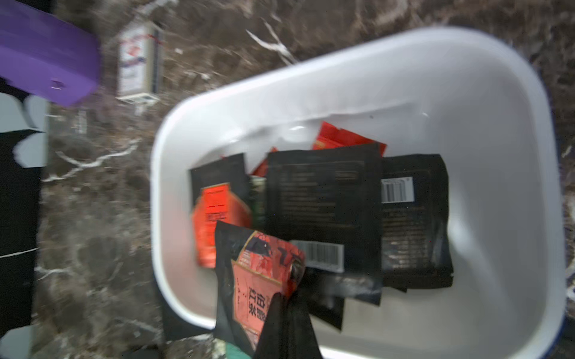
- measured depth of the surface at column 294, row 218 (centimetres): 13.7
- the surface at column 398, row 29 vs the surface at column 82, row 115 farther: surface at column 82, row 115
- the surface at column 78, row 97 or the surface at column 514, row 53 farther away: surface at column 78, row 97
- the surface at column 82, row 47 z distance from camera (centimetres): 30.3
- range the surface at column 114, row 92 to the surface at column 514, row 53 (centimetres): 44.1
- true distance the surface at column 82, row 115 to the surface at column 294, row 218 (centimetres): 43.8
